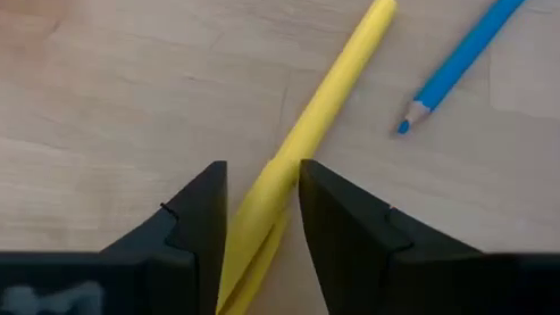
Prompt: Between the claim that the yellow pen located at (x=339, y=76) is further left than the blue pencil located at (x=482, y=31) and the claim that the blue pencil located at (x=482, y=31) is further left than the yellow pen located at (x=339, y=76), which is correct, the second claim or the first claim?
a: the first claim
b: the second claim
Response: a

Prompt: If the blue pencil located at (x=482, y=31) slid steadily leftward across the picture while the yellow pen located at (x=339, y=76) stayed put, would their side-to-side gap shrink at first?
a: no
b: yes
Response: b

